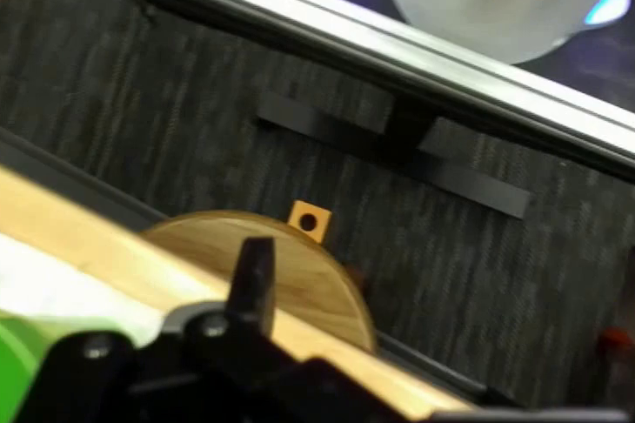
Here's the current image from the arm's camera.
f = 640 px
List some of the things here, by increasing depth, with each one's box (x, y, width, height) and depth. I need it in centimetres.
- round wooden stool: [142, 211, 235, 141], 77.4 cm
- orange object: [287, 200, 44, 44], 152.9 cm

